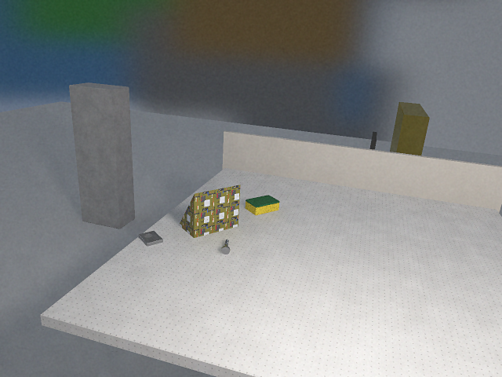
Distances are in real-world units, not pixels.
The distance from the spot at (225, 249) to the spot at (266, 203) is 32cm.
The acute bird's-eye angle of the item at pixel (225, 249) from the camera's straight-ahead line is 0°.
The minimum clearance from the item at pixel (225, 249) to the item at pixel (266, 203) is 22cm.
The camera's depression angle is 21°.
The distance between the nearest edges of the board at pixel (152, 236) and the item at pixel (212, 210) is 9cm.
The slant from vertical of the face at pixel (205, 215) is 0°.
